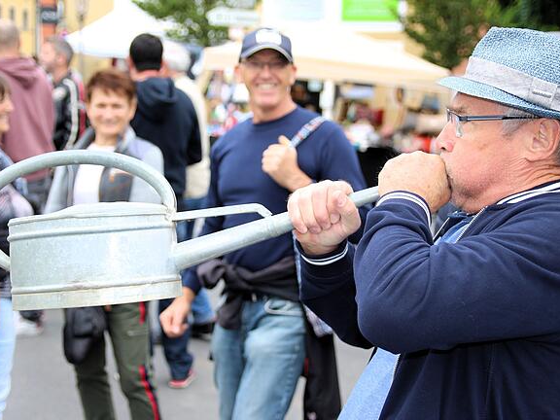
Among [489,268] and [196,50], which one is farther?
[196,50]

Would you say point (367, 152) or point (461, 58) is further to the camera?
point (461, 58)

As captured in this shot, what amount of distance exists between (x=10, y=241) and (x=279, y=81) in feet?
6.12

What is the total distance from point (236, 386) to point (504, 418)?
1921 millimetres

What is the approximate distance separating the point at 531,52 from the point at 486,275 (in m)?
0.42

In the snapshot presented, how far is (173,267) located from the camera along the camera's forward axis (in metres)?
1.42

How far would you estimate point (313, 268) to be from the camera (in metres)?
1.80

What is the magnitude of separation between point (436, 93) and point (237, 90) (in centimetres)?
451

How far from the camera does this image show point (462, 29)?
46.6 feet

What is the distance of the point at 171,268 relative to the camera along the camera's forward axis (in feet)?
4.66

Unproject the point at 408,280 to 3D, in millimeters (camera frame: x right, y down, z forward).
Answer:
(215, 118, 1336)

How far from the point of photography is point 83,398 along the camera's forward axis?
3601mm

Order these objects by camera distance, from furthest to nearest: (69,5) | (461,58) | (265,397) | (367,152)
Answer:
(69,5)
(461,58)
(367,152)
(265,397)

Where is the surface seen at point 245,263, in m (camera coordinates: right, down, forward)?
(-0.13, 0.21, 3.06)

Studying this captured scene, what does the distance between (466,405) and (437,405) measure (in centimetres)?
5

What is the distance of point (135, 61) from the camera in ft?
16.5

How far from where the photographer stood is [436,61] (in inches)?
587

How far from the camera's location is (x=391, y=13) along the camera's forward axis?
1588cm

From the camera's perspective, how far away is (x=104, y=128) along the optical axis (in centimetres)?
360

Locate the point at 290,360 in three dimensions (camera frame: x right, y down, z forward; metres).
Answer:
(0.04, 0.56, 2.96)

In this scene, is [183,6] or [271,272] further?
[183,6]

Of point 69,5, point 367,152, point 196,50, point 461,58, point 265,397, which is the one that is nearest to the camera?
point 265,397

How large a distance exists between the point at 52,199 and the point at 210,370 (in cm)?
215
